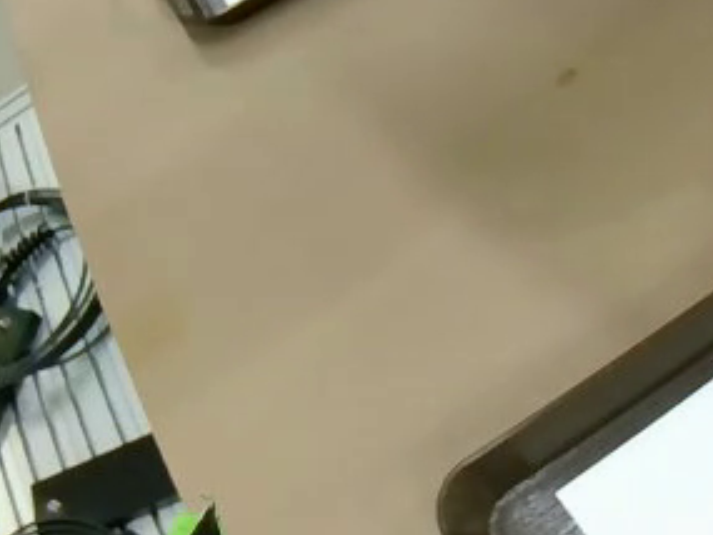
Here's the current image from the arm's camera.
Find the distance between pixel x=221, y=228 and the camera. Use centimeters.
Pixel x=221, y=228 sits about 62.1 centimeters away.
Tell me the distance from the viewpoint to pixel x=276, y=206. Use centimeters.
I'd estimate 61.5 centimeters.
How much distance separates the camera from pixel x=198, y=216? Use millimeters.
633 millimeters.
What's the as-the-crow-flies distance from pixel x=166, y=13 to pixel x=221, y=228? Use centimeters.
Looks like 25.8 centimeters.
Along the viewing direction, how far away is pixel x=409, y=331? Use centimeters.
53.6 centimeters.
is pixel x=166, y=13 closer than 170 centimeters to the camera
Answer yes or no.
yes
